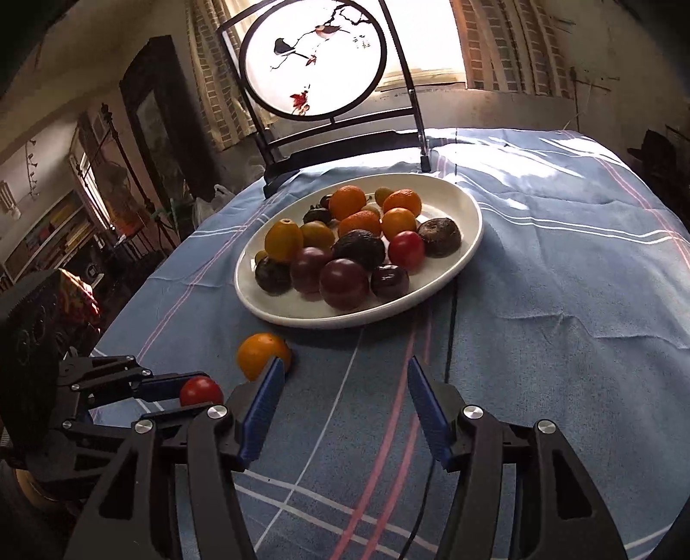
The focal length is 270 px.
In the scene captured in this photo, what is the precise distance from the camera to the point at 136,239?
228.0 centimetres

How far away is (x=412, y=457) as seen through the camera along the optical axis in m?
0.122

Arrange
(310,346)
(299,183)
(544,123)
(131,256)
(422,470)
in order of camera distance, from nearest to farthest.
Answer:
(422,470)
(310,346)
(299,183)
(544,123)
(131,256)

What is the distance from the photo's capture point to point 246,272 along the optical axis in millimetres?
265

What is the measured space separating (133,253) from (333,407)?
3.658 meters

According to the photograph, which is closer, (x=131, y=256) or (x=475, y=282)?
(x=475, y=282)

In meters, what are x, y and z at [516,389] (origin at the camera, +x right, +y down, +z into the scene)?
(0.099, 0.056, 0.125)

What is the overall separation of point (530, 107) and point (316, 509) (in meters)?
1.307

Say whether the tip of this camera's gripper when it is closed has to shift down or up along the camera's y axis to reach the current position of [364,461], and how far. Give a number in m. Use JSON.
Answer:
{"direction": "down", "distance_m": 0.058}

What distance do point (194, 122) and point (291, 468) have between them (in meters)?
1.829

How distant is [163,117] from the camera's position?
1057mm

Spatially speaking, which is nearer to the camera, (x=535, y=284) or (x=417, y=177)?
(x=535, y=284)

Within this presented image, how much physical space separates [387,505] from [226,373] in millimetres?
167

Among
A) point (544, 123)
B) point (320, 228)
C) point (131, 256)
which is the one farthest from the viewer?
point (131, 256)

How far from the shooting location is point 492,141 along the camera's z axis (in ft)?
1.517

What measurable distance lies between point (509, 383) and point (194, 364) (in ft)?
0.870

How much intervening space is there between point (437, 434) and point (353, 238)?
166 mm

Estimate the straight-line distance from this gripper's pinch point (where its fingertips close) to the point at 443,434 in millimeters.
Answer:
66

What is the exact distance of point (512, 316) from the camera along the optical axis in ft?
0.527

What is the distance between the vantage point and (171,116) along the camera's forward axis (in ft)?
3.454

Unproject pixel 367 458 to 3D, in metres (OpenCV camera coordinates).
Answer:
(0.011, 0.093, 0.129)

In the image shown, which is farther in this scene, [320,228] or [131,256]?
[131,256]

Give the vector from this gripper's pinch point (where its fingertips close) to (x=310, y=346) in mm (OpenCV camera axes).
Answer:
(-29, 5, 74)

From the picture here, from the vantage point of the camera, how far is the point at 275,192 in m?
0.565

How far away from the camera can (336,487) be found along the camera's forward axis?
4.67 inches

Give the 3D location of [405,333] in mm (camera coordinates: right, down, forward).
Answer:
(42, 29, 187)

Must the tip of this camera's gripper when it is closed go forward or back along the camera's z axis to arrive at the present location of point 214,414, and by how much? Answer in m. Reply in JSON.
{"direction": "back", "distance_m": 0.056}
